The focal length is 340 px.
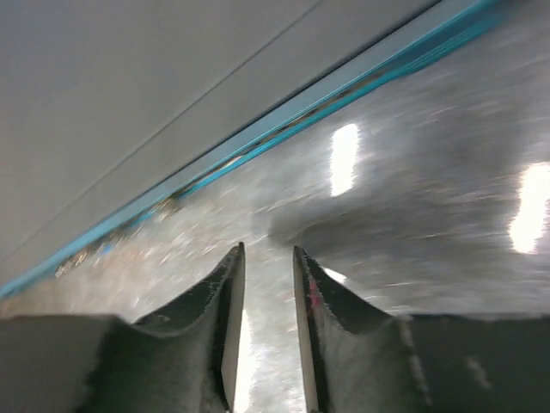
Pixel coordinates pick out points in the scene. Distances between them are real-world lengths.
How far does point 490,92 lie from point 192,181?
0.104m

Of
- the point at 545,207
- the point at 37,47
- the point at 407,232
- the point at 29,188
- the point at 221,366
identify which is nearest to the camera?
the point at 221,366

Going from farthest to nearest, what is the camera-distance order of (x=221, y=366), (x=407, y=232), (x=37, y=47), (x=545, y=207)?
(x=37, y=47)
(x=407, y=232)
(x=545, y=207)
(x=221, y=366)

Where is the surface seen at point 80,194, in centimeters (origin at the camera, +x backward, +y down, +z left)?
(-16.3, -0.6, 9.4)

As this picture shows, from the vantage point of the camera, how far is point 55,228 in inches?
7.30

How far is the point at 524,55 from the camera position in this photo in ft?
0.325

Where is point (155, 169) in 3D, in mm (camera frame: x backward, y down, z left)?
(-130, -15, 46)

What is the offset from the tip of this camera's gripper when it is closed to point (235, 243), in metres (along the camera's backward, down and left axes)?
(-0.028, -0.001, 0.018)

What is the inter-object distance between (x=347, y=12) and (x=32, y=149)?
0.176m

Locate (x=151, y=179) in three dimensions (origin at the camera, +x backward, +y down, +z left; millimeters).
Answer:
(-133, -11, 48)

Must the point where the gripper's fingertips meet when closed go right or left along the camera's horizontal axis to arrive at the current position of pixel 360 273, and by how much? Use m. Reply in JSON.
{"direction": "right", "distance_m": 0.039}

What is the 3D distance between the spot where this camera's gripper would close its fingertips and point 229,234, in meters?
0.036

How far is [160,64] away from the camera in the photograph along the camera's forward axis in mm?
115

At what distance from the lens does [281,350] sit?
179 mm

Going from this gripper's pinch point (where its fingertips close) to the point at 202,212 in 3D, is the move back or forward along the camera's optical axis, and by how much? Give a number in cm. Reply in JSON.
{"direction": "forward", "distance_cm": 3.5}

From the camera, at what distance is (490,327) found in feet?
0.111

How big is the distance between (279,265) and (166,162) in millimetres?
75

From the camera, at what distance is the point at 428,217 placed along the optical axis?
12.4 cm

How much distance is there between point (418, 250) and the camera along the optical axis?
5.10 inches

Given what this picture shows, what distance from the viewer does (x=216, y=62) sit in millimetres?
102

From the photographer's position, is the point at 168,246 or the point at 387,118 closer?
the point at 387,118

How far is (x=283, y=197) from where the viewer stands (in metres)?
0.155

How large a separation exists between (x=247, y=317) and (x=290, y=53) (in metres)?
0.141

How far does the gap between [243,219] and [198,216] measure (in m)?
0.031

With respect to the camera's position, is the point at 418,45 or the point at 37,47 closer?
the point at 418,45

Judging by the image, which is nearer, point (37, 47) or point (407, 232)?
point (407, 232)

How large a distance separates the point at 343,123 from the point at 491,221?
2.49 inches
